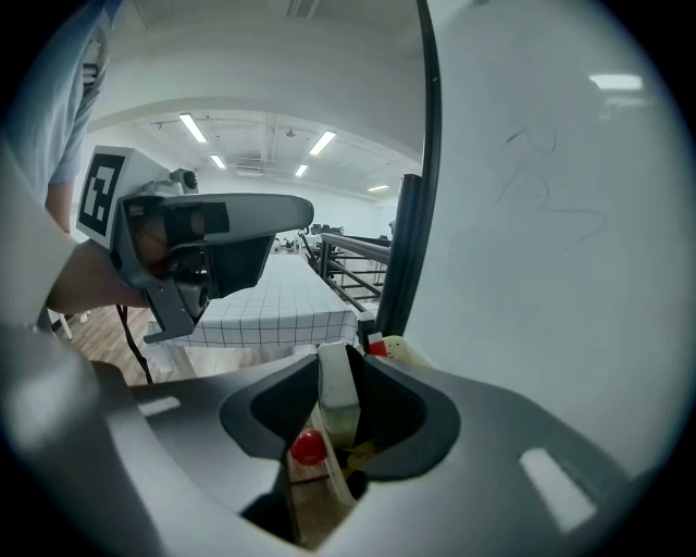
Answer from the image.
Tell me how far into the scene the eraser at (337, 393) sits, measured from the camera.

9.2 centimeters

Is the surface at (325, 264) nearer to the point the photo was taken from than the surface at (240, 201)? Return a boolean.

false

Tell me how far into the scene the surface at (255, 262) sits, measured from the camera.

13.5 centimeters

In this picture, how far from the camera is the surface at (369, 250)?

89.9 centimeters

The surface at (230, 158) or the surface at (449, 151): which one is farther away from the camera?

the surface at (230, 158)

